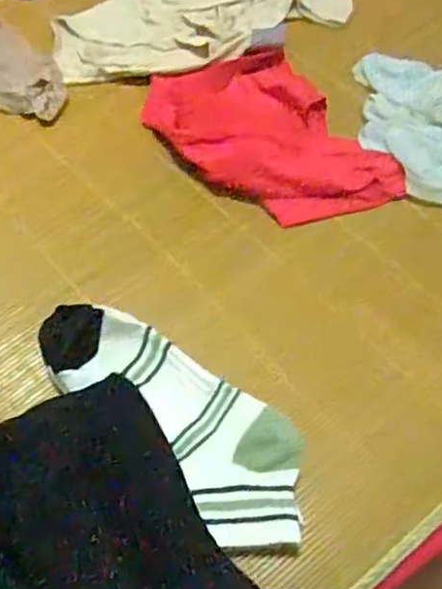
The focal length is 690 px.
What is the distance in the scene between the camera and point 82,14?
0.715m

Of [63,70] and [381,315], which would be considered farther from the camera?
[63,70]

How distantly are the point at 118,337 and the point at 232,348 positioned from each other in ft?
0.279

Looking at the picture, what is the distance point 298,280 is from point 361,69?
242 mm

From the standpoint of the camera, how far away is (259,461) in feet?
1.472

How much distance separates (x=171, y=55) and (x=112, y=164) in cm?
13.6

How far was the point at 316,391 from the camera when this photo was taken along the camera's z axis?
0.496 m

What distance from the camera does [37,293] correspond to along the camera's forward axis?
52.4cm

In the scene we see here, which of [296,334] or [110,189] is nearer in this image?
[296,334]

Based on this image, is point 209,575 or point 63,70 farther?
point 63,70

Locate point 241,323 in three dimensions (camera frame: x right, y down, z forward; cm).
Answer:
(1.5, 2.3, 52.4)

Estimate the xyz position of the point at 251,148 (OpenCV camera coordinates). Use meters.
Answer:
(0.024, -0.116, 0.578)

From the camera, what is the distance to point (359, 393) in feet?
1.628

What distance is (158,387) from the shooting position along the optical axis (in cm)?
47.5

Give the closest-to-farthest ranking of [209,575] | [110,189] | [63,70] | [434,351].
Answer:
1. [209,575]
2. [434,351]
3. [110,189]
4. [63,70]

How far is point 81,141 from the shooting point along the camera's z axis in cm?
61.2

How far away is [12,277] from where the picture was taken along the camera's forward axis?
20.98 inches

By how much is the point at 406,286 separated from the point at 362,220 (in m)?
0.066

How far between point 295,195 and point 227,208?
55 mm

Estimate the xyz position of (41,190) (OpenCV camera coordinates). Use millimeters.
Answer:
(-150, -85, 583)

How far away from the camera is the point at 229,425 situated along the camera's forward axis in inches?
18.10

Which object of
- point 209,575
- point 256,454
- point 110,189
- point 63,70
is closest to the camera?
point 209,575

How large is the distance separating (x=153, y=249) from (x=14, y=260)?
0.110 meters
